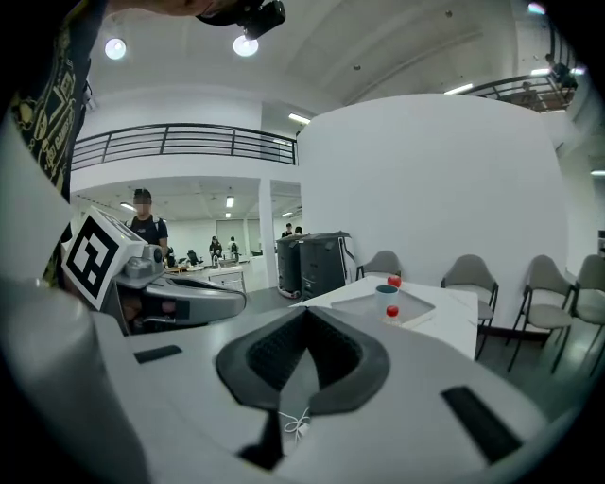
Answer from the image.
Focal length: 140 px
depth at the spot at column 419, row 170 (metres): 1.20
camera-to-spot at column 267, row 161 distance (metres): 2.90
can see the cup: 1
